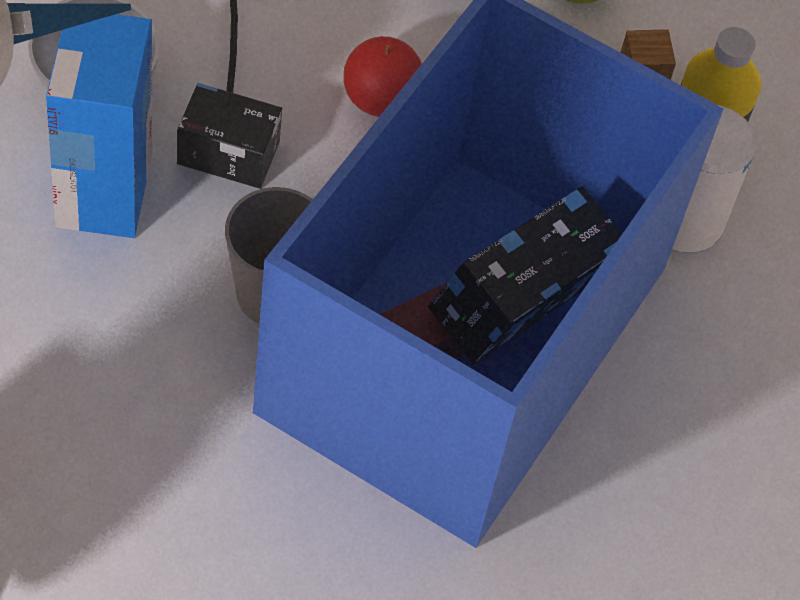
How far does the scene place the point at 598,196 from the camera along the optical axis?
176.2 cm

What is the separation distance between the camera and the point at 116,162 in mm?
1679

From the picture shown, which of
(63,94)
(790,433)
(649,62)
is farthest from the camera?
(649,62)

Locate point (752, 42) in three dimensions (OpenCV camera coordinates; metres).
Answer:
(0.275, -0.201, 1.731)

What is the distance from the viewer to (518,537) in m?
1.66

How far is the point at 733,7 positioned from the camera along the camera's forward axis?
194.9 centimetres

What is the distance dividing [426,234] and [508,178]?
0.08 m

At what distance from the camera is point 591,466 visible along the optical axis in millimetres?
1700

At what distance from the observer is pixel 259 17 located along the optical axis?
189.4 cm

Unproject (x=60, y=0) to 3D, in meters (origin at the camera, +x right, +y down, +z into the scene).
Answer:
(-0.288, -0.254, 1.884)

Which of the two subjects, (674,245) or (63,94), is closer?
(63,94)

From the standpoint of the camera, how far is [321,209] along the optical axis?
1539 millimetres

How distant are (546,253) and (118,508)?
0.37 m

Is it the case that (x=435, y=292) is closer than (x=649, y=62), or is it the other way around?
(x=435, y=292)

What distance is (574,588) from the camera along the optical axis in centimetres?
164.6

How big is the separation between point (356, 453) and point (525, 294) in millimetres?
172

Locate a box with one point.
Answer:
(525, 275)

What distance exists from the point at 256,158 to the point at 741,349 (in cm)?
41.4
